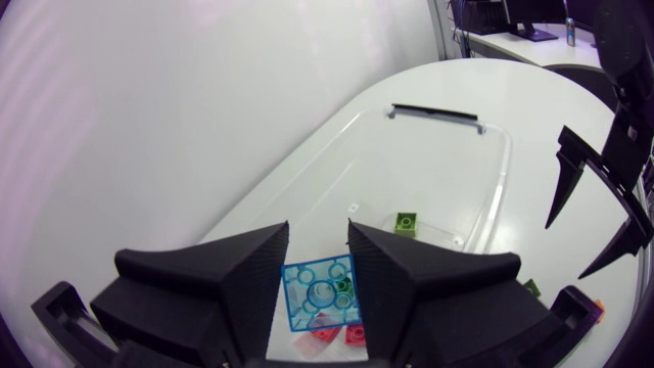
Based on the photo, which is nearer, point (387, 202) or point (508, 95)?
point (387, 202)

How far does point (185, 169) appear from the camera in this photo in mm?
448

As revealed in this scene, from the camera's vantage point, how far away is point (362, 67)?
764 millimetres

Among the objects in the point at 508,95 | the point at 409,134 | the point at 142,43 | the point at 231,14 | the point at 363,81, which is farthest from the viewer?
the point at 363,81

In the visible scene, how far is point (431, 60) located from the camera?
117.9 centimetres

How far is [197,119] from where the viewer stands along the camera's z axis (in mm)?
443

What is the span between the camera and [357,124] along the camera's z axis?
10.76 inches

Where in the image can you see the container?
(498, 174)

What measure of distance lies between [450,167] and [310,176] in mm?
166

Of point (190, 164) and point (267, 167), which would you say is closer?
point (190, 164)

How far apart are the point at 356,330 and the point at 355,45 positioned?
788mm

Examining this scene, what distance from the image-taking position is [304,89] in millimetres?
617

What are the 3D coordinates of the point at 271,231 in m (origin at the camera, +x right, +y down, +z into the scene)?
(-0.018, 0.025, 0.085)

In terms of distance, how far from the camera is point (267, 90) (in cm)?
54.3

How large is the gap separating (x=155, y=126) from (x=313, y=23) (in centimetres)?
49.8

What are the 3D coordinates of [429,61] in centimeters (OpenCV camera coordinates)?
(66.2, -61.9, 115.3)

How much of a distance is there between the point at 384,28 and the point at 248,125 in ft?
2.291

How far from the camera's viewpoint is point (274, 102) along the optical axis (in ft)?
1.855
